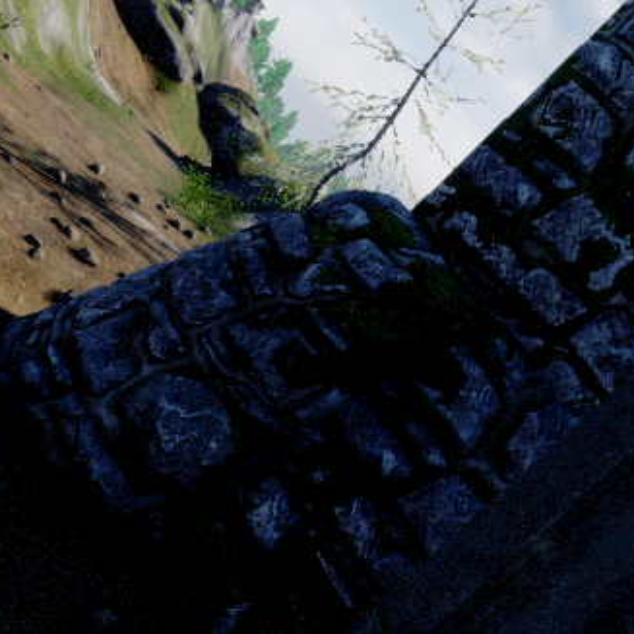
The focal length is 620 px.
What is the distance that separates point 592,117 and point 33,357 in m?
4.53

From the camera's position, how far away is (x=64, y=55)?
69.5 feet

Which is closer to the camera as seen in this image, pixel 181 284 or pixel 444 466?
pixel 444 466

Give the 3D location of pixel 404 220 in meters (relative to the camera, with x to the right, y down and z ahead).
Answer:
(0.73, -0.77, 4.89)

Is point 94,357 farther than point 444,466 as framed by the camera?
Yes

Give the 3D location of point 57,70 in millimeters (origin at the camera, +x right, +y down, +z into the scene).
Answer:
(-7541, -7393, 20006)

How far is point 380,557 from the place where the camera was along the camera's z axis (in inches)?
160

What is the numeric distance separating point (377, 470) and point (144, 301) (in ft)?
6.95

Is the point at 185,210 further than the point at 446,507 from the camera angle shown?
Yes

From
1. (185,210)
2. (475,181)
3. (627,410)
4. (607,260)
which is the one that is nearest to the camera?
(627,410)

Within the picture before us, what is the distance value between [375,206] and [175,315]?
5.64 ft

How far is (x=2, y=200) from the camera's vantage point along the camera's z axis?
7559 mm

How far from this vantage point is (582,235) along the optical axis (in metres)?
4.48

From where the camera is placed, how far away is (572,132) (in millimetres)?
4656

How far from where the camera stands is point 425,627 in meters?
1.91

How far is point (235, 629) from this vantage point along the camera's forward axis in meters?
4.26

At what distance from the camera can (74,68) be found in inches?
861

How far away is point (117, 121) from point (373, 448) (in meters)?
20.3

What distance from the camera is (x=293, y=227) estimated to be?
476 centimetres

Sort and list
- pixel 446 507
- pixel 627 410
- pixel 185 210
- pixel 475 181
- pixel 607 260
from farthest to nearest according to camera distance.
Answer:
1. pixel 185 210
2. pixel 475 181
3. pixel 607 260
4. pixel 446 507
5. pixel 627 410

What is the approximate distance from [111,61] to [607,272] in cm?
3445

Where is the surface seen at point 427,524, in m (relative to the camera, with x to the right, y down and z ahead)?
(0.75, 1.36, 4.02)

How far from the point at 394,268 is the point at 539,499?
2.70m
